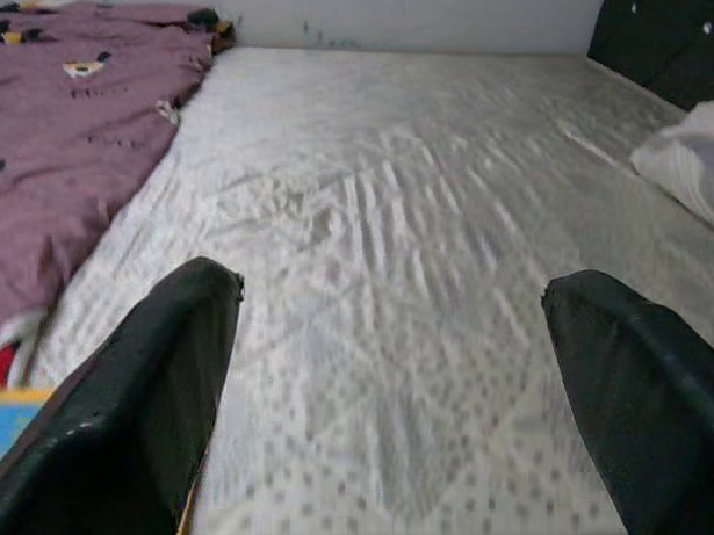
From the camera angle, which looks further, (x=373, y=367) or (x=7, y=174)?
(x=7, y=174)

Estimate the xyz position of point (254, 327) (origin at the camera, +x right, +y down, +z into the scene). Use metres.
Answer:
(-0.103, 0.061, 0.479)

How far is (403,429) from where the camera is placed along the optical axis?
39.3 cm

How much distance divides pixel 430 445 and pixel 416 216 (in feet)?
1.17

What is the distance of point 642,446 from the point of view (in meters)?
0.07

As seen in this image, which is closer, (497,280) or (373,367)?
(373,367)

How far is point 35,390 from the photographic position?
1.319 feet

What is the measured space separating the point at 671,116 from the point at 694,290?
689 mm

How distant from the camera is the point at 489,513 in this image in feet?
1.12

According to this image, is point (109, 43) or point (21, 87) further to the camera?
point (109, 43)

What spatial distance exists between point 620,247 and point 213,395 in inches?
26.22

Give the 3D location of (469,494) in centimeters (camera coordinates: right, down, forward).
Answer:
(8.5, 17.1, 35.3)

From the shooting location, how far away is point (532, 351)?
0.47 meters

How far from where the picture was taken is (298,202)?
0.68 metres

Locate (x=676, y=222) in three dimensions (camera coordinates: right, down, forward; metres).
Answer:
(0.477, -0.068, 0.698)

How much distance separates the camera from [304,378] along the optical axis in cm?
43.1

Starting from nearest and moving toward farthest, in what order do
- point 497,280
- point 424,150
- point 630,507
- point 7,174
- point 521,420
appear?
point 630,507 → point 521,420 → point 497,280 → point 7,174 → point 424,150

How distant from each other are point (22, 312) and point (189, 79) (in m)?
0.74

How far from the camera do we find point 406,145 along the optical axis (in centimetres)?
85.7

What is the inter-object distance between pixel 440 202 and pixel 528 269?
7.04 inches

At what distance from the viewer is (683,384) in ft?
0.21

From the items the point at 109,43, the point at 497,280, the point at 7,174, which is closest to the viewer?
the point at 497,280

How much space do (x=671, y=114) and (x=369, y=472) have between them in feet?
3.70
